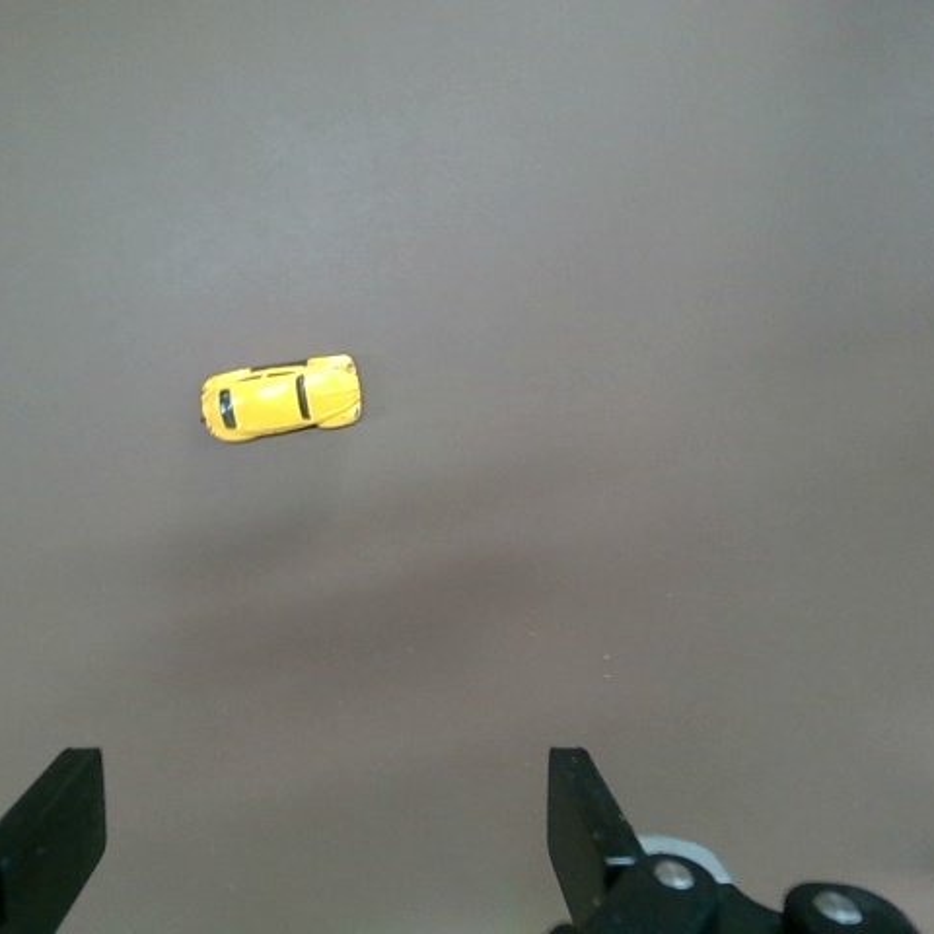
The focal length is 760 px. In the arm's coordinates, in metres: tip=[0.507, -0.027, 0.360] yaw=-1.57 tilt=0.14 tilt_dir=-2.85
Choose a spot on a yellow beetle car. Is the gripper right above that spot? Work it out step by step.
Yellow beetle car: pixel (250, 403)
Going straight down, the gripper lands at: (339, 450)
Gap right in the image ≈ -0.056 m
Gap up in the image ≈ 0.039 m
Image right, in the arm's axes = (cos(yaw), sin(yaw)) = (cos(-1.57), sin(-1.57)) = (0.001, -1.000)
Image up, in the arm's axes = (-sin(yaw), cos(yaw)) = (1.000, 0.001)
Move = gap right * image right + gap up * image up = -0.056 * (0.001, -1.000) + 0.039 * (1.000, 0.001) = (0.039, 0.056) m
Target = tip + move = (0.507, -0.027) + (0.039, 0.056) = (0.546, 0.029) m
Distance to move = sqrt(0.039^2 + 0.056^2) = 0.068 m
Lined up (within 0.02 m)? 0.068 >= 0.02, so no
